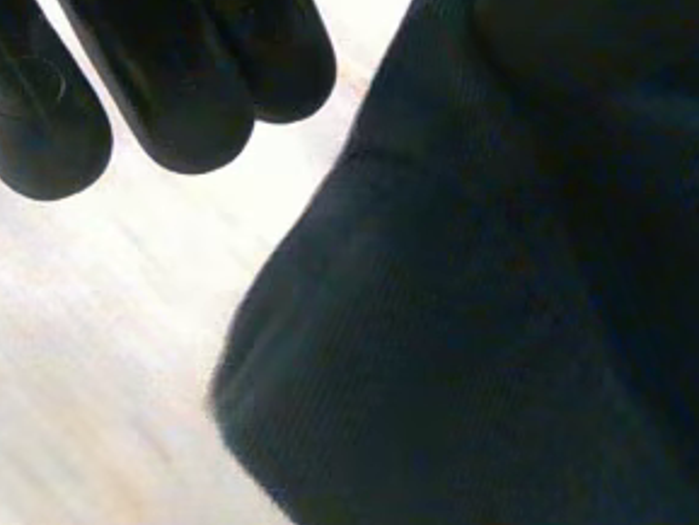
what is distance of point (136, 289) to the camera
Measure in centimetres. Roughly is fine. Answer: 65
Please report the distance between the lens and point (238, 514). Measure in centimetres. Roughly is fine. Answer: 57
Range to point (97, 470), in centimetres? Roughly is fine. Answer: 60
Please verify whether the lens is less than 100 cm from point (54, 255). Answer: Yes
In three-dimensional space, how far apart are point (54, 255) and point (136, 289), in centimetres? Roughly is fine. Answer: 7
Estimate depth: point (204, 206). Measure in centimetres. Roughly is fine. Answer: 67
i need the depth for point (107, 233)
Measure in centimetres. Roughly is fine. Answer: 67
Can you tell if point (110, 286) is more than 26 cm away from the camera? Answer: Yes
